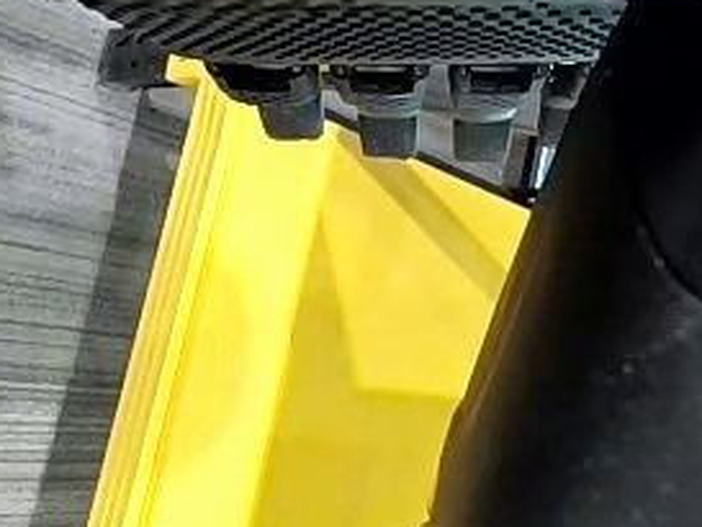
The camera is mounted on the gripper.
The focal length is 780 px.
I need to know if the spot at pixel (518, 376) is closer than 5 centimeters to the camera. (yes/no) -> No
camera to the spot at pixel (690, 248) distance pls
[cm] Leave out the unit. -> 5.9
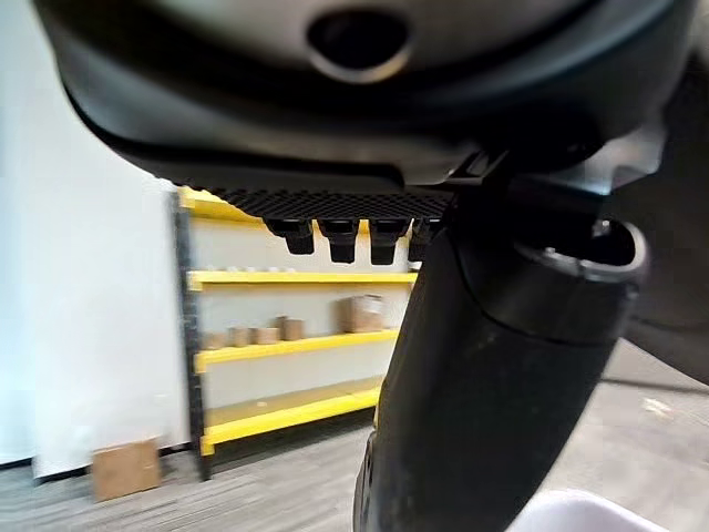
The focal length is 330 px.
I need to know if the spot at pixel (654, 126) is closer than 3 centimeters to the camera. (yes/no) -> No
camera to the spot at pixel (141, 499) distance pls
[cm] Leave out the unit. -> 111.5
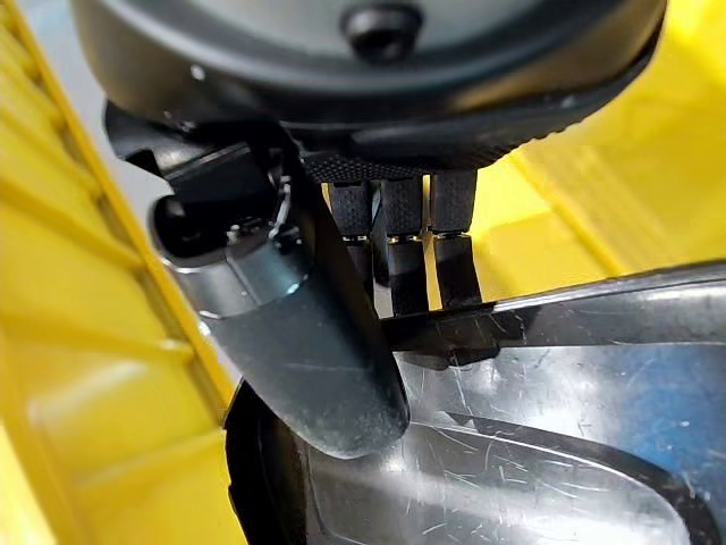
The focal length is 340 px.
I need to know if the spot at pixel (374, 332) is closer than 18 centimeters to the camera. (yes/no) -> Yes
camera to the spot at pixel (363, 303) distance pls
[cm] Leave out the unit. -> 7.1
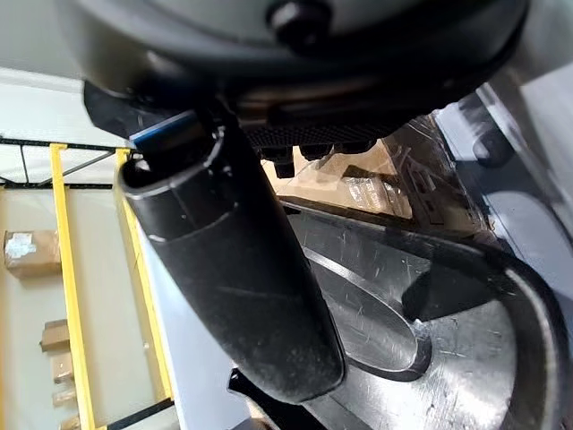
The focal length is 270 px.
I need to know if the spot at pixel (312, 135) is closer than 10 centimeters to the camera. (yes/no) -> Yes
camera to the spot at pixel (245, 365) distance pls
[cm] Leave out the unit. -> 7.4
